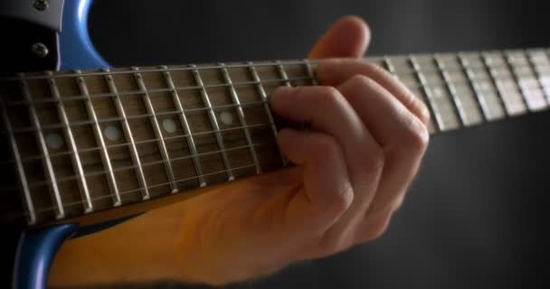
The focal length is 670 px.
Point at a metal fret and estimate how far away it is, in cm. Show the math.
Location: (45, 153)
Edges: (22, 74), (61, 217)
Span in pixels = √((61 - 22)² + (217 - 74)²) = 148 px
True span ≈ 5.4 cm
Distance from the camera = focal length × true span / span in pixels = 670 × 5.4 / 148 = 24.4 cm
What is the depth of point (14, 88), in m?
0.249
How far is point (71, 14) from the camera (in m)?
0.299
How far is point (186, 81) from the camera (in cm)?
29.7
